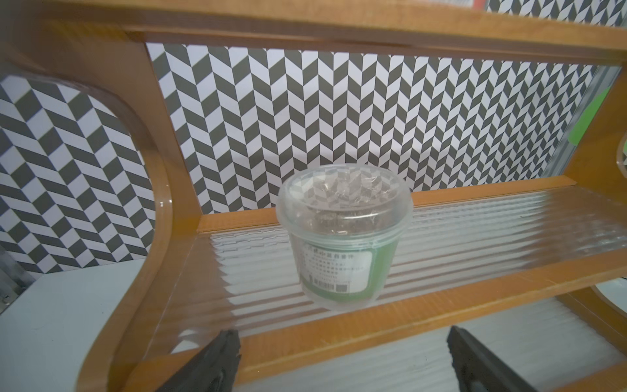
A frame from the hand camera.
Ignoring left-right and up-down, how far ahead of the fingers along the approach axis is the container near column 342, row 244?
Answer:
Around 0.9 inches forward.
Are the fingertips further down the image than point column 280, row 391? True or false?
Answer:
False.
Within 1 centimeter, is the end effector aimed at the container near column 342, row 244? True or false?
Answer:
false
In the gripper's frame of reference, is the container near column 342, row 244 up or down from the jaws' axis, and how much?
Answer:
The gripper should go 1.1 inches up.
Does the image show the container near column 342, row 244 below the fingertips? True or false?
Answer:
False.
